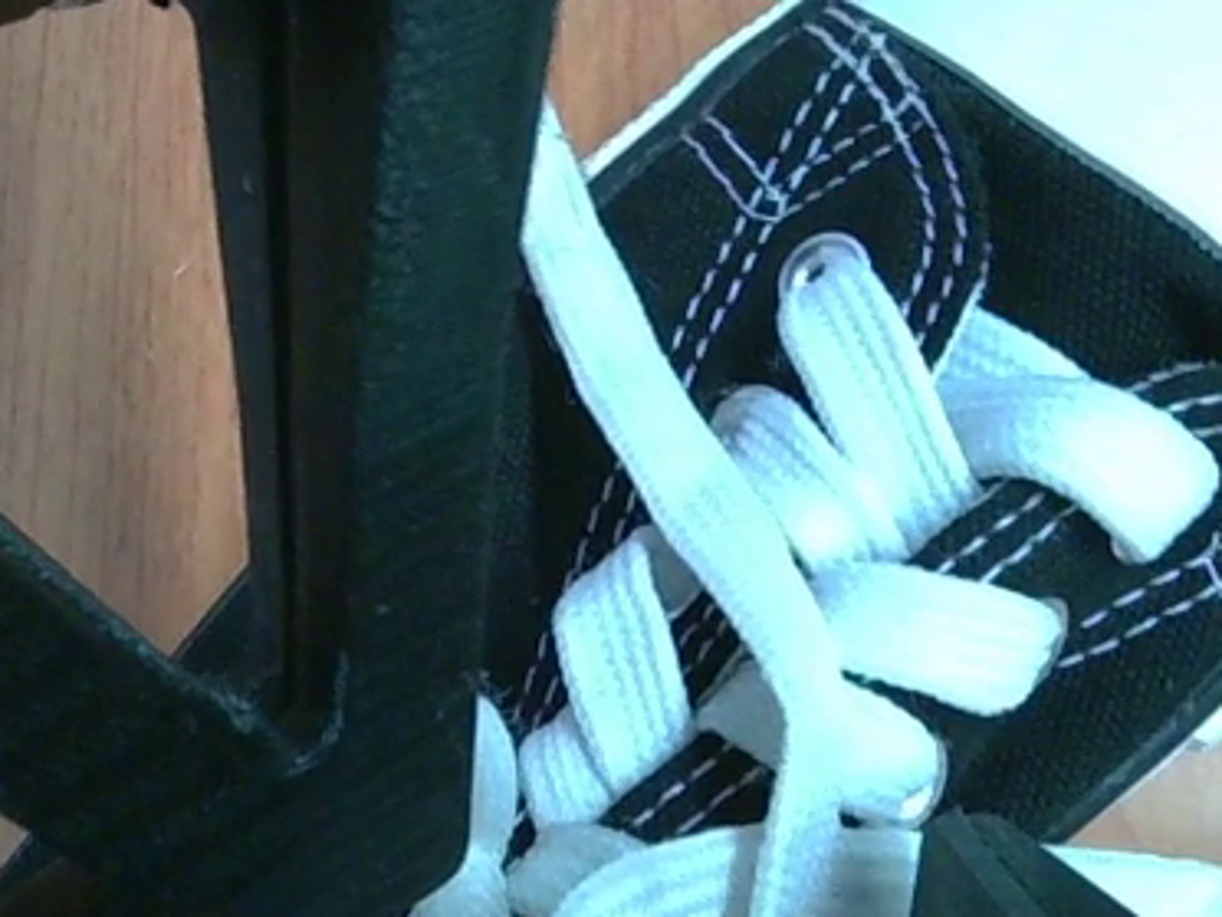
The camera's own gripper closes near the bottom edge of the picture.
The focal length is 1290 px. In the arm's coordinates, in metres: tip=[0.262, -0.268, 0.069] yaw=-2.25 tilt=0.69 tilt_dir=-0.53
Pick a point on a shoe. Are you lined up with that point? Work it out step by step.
Shoe: at (1016, 346)
Going straight down, the gripper lands at: (573, 892)
Offset right in the image ≈ 0.039 m
Offset up in the image ≈ 0.047 m
Image right, in the arm's axes = (cos(yaw), sin(yaw)) = (cos(-2.25), sin(-2.25)) = (-0.628, -0.778)
Image up, in the arm's axes = (-sin(yaw), cos(yaw)) = (0.778, -0.628)
Move = offset right × image right + offset up × image up = 0.039 × (-0.628, -0.778) + 0.047 × (0.778, -0.628) = (0.012, -0.060) m
Target = tip + move = (0.262, -0.268) + (0.012, -0.060) = (0.274, -0.328) m
Distance to move = √(0.012² + (-0.060)²) = 0.061 m
Lined up (within 0.02 m)? 0.061 ≥ 0.02, so no
